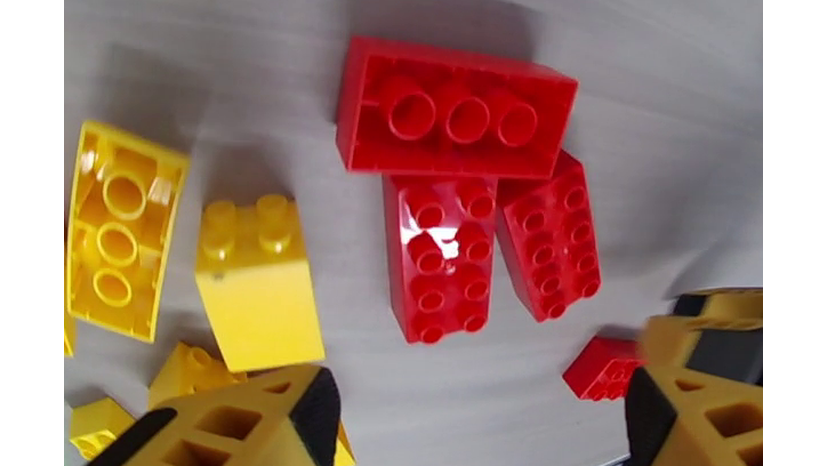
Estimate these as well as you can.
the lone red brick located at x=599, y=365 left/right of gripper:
right
